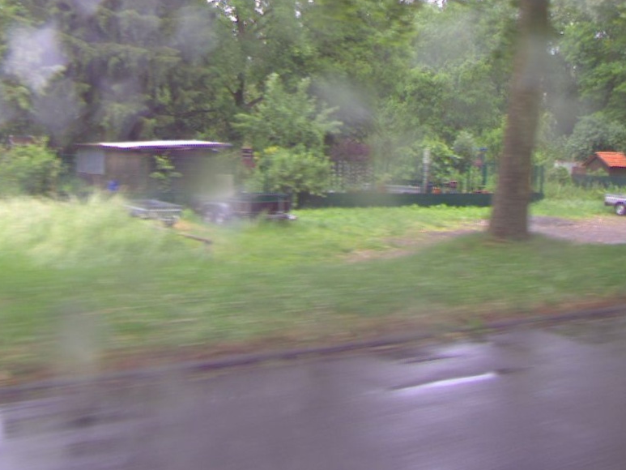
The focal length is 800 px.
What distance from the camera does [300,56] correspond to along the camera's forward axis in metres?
42.7

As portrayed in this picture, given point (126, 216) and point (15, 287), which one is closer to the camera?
point (15, 287)

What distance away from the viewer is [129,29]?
117 ft

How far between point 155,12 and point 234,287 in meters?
31.2

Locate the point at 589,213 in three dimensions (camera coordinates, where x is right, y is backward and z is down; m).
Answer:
(10.28, -31.97, -0.87)

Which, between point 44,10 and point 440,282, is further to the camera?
point 44,10

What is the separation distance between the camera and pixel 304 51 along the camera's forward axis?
43212 millimetres

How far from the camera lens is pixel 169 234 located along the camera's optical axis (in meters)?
16.8

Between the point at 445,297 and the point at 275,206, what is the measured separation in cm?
1614

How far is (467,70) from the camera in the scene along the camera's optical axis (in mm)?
73227

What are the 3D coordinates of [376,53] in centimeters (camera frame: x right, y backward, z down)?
(367, -4737, -1037)

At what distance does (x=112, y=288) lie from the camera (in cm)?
659

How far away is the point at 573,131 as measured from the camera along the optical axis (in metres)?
65.4

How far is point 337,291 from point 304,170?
2416 centimetres

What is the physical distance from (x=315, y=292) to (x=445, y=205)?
2506 centimetres

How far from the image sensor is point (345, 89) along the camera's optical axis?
176 ft

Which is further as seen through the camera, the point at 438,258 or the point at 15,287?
the point at 438,258

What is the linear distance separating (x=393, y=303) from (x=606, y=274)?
330cm

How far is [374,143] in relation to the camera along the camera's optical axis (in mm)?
46037

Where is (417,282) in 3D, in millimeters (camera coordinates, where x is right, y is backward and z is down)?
(946, -7704, 412)

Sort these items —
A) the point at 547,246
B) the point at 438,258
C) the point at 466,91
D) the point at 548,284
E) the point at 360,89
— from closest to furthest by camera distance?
the point at 548,284 → the point at 438,258 → the point at 547,246 → the point at 360,89 → the point at 466,91

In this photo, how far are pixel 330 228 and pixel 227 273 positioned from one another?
14.8 m

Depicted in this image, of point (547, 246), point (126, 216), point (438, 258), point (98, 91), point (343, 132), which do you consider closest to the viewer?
point (438, 258)
